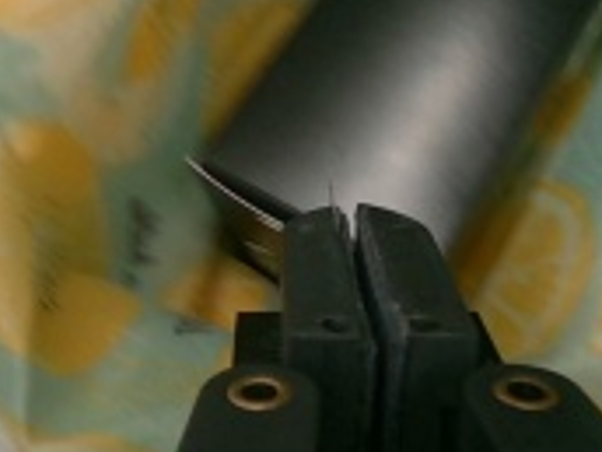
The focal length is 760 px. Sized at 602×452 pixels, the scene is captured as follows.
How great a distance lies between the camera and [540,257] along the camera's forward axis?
139 mm

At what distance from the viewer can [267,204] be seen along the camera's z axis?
0.133 metres

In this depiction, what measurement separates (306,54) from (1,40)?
55mm

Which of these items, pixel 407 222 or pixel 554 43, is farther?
pixel 554 43

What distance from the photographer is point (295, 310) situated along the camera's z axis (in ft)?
0.274

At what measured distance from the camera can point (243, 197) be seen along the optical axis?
135mm

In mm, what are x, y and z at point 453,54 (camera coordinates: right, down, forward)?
(28, -31, 141)

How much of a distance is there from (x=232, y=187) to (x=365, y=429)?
6.5cm

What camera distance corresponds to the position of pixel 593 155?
0.482 ft

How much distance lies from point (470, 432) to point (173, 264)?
88 mm

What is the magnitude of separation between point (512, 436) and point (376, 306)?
0.083ft

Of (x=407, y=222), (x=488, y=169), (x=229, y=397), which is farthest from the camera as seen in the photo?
(x=488, y=169)

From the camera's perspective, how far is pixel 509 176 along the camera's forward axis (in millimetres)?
136

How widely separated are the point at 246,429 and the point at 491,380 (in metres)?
0.025

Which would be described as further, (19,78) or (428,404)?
(19,78)

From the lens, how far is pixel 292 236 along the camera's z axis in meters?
0.101

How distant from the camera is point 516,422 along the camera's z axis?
0.068 m

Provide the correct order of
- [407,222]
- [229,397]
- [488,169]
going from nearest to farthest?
[229,397] → [407,222] → [488,169]

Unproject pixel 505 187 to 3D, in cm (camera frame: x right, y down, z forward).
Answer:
(3.7, -0.7, 13.8)

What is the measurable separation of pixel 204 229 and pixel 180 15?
42 mm

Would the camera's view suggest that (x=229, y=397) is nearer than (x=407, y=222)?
Yes

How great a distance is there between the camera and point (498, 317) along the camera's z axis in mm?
137

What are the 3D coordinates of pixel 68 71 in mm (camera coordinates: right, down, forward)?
(-37, -25, 120)
